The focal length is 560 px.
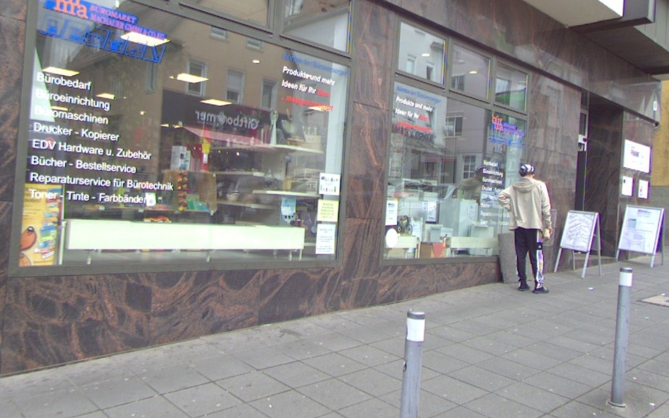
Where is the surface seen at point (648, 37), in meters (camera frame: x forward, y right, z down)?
(10.16, 5.38, -2.85)

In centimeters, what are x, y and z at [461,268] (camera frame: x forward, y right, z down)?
(766, 166, 74)

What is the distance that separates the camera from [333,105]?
19.2 feet

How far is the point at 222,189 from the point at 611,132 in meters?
8.40

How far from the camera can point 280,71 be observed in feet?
32.7

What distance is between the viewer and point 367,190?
6.29m

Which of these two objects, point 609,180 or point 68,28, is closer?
point 68,28

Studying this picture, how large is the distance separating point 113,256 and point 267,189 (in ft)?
6.35

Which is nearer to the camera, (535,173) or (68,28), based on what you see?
(68,28)

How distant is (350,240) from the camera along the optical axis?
6057 mm

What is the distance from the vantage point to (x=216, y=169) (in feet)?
23.2

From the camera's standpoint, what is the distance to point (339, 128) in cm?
619

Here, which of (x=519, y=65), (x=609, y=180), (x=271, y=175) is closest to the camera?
(x=271, y=175)

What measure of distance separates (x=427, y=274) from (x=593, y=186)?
641cm

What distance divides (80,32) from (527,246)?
6.30 m

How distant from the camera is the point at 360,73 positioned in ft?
20.0

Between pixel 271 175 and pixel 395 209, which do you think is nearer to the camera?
pixel 271 175

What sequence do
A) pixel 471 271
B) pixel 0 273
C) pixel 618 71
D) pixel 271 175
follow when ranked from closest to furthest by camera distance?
pixel 0 273, pixel 271 175, pixel 471 271, pixel 618 71

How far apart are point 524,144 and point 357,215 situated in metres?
3.88

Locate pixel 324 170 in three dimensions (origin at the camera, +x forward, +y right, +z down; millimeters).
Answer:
(5845, -117, -390)

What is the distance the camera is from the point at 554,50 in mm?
9134

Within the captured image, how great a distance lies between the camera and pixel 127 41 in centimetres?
418

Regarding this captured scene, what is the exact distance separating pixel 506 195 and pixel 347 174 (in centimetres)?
300
